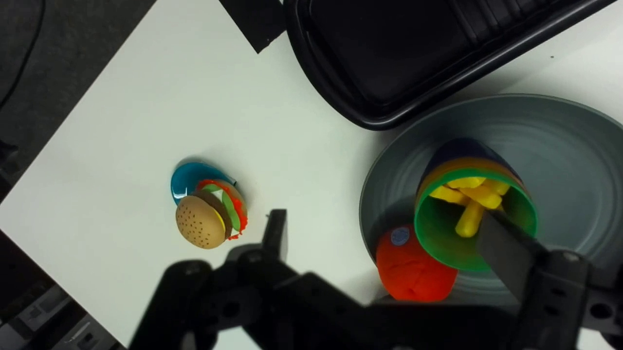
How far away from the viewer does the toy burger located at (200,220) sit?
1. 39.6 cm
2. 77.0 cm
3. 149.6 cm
1
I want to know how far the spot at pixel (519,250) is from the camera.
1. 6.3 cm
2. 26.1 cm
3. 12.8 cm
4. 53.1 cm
3
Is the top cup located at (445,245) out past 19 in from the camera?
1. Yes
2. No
2
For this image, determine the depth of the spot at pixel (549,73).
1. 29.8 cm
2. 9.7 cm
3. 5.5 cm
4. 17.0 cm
1
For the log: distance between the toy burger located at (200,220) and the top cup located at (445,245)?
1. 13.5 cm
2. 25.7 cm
2
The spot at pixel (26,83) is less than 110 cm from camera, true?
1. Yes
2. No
2
